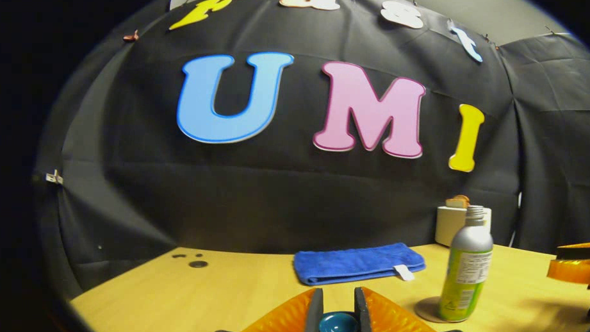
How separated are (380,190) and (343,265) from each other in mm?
296

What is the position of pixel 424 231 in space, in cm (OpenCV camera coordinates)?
(47.1, 26.4, 60.7)

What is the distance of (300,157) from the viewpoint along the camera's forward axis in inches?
22.36

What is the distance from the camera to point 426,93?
1.880 ft

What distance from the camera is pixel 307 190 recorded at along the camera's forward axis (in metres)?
0.576

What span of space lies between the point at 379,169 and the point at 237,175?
42.0cm

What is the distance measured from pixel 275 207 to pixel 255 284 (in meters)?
0.257

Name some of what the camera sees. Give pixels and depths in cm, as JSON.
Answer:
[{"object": "bench", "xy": [186, 300], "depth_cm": 24.9}, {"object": "teal lid", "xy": [338, 327], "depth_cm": 8.0}]

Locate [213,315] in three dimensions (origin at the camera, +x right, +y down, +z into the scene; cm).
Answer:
(-14.8, 24.7, 22.1)

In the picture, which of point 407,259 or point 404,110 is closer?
point 407,259

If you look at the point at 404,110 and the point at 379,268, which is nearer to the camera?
the point at 379,268

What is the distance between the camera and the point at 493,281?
20.1cm

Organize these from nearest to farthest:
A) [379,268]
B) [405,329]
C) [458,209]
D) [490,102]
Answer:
[405,329], [379,268], [458,209], [490,102]

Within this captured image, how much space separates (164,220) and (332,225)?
54.2 centimetres

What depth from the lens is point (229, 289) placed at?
1.066ft

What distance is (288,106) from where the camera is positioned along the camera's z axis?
551 mm

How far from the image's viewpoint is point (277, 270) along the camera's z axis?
0.452 metres

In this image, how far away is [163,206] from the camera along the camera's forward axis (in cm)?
53.8
